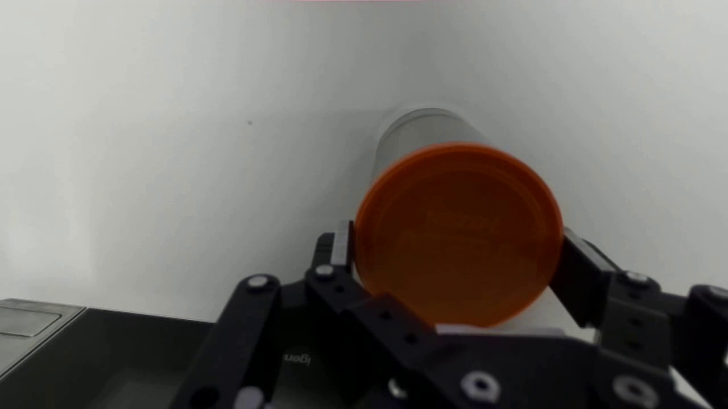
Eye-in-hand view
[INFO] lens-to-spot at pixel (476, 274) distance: 0.157 metres
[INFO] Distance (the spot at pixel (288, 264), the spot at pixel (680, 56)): 0.294 metres
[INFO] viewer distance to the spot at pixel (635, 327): 0.091 metres
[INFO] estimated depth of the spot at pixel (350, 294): 0.111 metres
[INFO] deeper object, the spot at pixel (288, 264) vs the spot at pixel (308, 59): the spot at pixel (288, 264)
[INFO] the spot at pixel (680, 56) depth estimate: 0.235 metres
